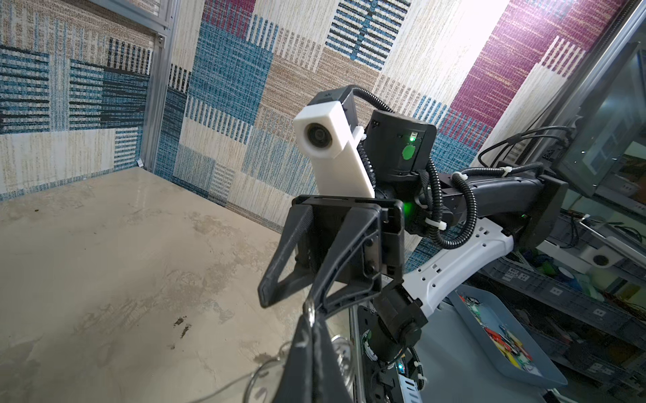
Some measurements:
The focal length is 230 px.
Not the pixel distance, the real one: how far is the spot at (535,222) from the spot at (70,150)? 37.1 inches.
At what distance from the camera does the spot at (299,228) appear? 6.5 inches.
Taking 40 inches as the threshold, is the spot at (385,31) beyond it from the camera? No.
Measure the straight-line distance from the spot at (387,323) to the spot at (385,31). 23.5 inches.
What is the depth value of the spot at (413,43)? 21.1 inches.
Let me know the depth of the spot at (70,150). 20.4 inches.
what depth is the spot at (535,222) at 14.6 inches.
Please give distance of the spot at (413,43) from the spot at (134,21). 25.5 inches.
